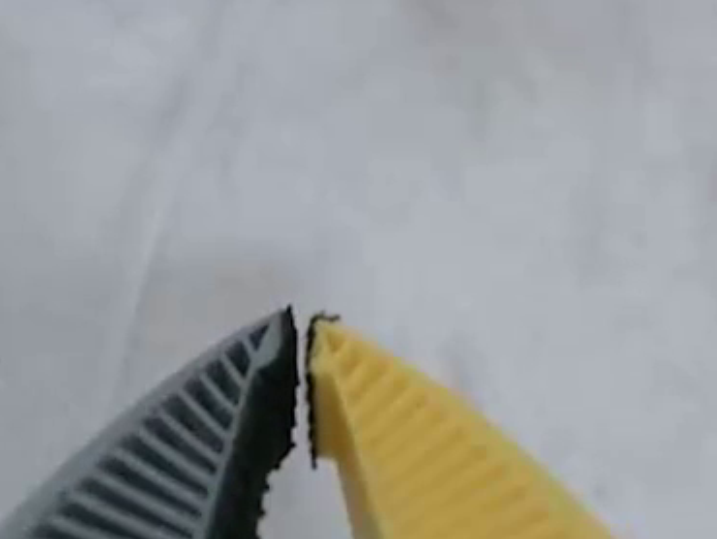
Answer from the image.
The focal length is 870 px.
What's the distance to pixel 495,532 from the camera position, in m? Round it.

0.09 meters

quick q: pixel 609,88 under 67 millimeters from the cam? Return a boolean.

False

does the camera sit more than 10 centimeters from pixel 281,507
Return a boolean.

True

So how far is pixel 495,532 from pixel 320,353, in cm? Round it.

4 centimeters

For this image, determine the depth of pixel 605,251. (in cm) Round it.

15 centimeters

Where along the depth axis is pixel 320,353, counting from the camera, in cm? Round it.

13 centimeters

